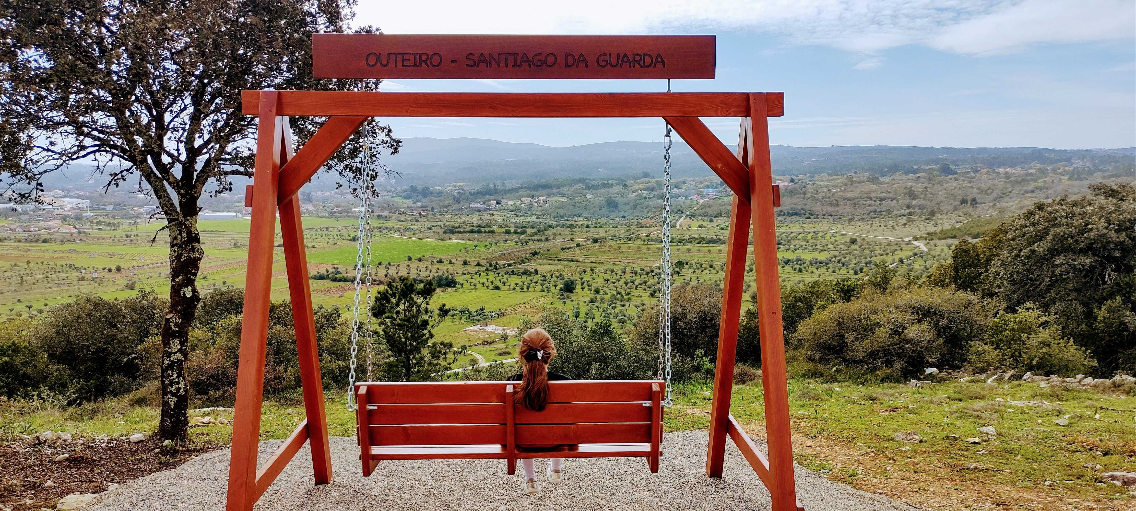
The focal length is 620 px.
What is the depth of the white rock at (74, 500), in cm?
517.6
